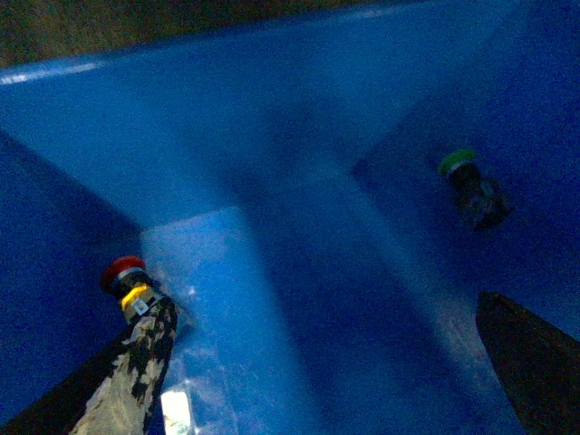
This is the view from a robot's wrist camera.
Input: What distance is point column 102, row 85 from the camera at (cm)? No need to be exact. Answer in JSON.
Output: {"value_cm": 24}
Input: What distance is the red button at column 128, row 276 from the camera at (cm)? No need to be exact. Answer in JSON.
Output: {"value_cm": 27}
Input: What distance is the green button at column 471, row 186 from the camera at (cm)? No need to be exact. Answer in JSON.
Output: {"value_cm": 34}
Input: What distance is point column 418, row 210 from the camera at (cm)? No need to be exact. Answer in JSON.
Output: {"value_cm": 36}
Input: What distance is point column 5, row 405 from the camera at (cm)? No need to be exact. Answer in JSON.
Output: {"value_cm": 18}
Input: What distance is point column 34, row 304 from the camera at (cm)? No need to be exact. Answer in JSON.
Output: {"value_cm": 23}
